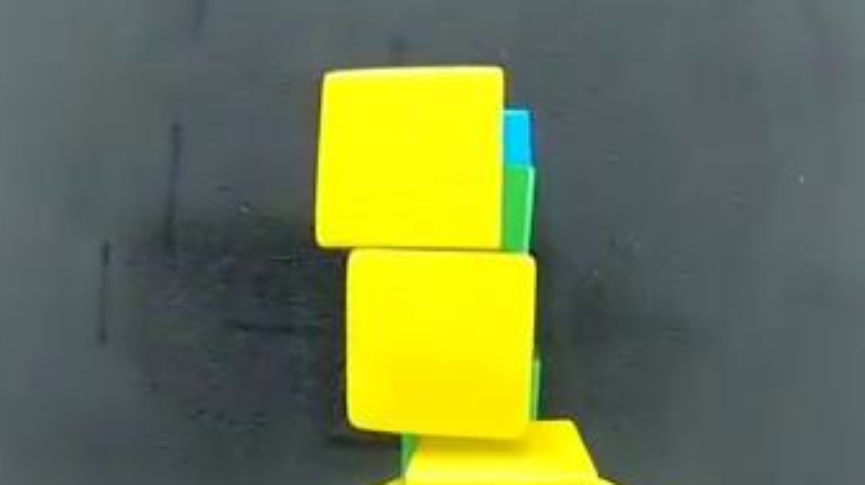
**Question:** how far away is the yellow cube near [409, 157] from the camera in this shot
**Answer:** about 0.085 m

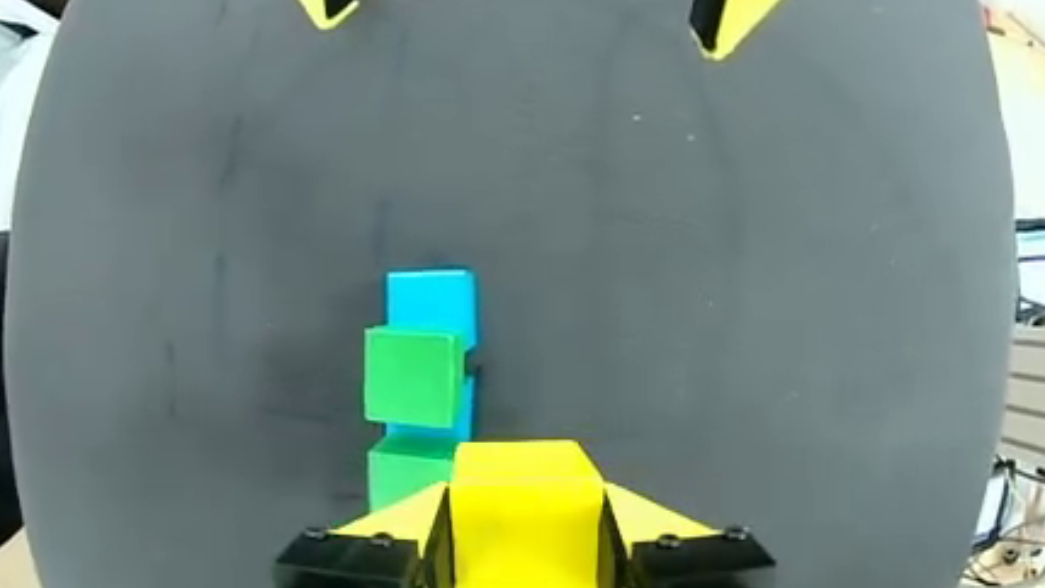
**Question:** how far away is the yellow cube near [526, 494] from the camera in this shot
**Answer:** about 0.100 m

